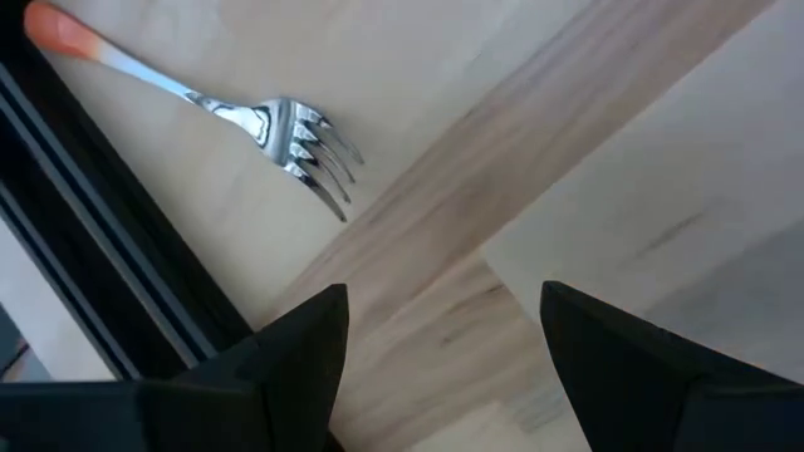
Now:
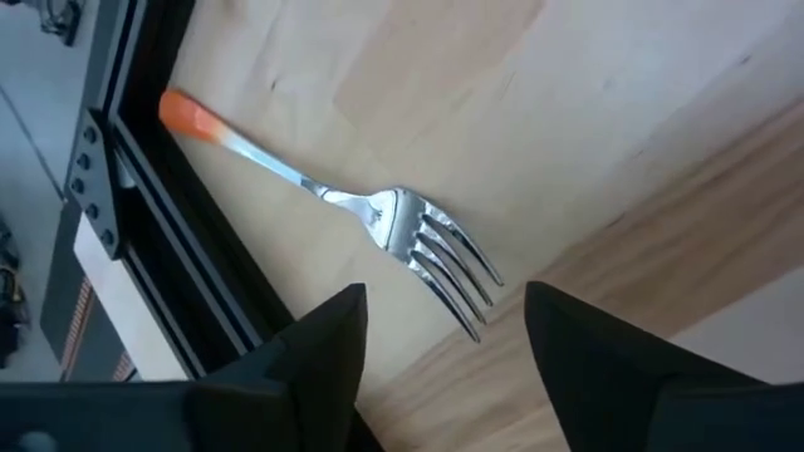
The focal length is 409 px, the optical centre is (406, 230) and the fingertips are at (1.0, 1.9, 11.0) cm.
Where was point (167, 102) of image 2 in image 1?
[32, 14]
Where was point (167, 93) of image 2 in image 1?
[32, 5]
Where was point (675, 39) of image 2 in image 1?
out of view
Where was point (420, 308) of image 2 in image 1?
[309, 218]
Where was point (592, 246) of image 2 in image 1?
[451, 139]
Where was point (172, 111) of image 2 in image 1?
[36, 23]
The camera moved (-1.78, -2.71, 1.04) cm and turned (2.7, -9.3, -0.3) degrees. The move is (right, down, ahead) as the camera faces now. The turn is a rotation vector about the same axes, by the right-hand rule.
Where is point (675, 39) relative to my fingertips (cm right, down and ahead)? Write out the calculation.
In image 1: out of view, so can't triangulate
Depth by eye ≈ 9.8 cm
Right of the camera = (x − centre x) × depth ÷ focal length = (675 − 406) × 9.8 ÷ 409 = 6.4 cm
Down from the camera = (y − centre y) × depth ÷ focal length = (39 − 230) × 9.8 ÷ 409 = -4.6 cm
From the fingertips = (right, down, depth) − fingertips = (6.4, -4.6, 9.8) − (1.0, 1.9, 11.0) = (5.4, -6.5, -1.2) cm
Between the fingers? no
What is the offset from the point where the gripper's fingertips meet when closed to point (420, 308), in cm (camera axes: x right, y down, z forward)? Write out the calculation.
In image 1: (309, 218)
Lens distortion: small
With the camera's turn undone = (309, 218) rotated by (-2.7, 9.3, 0.3) degrees = (377, 237)
Disparity in y = 237 − 308 = -71 px
Pixels from centre = 237 − 230 = 7 px
Depth = (focal length × move down − pixels from centre × move ahead) ÷ disparity = (409 × (-2.71) − 7 × 1.04) ÷ (-71) = (-1108.39 − 7.28) ÷ (-71) = -1115.67 ÷ (-71) = 15.7 cm
Right of the camera = (x − centre x) × depth ÷ focal length = (420 − 406) × 15.7 ÷ 409 = 0.5 cm
Down from the camera = (y − centre y) × depth ÷ focal length = (308 − 230) × 15.7 ÷ 409 = 3.0 cm
From the fingertips = (right, down, depth) − fingertips = (0.5, 3.0, 15.7) − (1.0, 1.9, 11.0) = (-0.5, 1.1, 4.7) cm
Between the fingers? no
